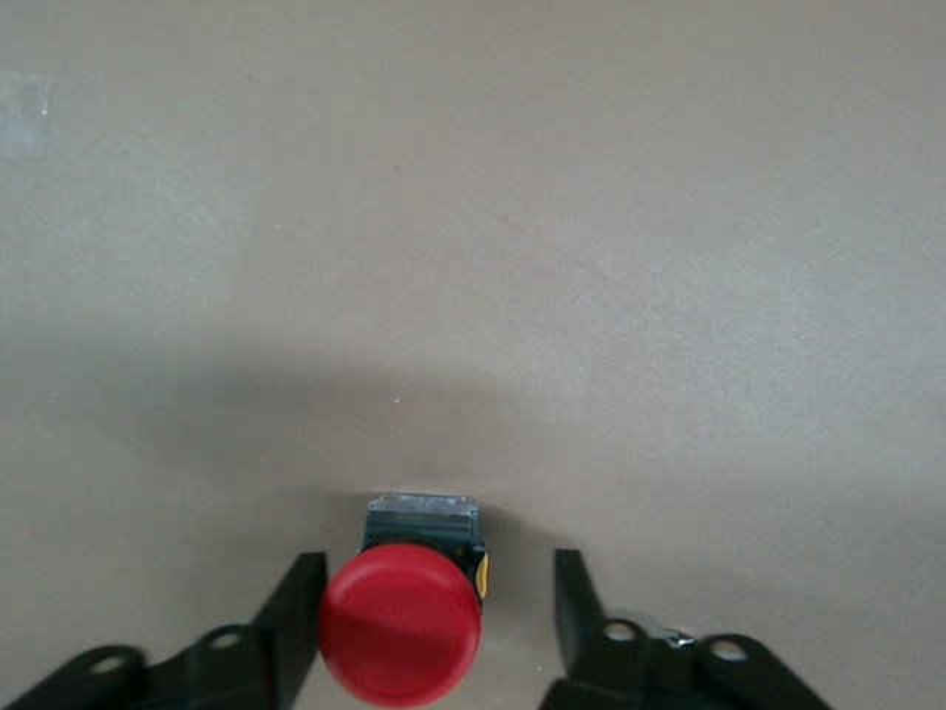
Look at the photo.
the red button at (x=399, y=621) depth value ... 14 centimeters
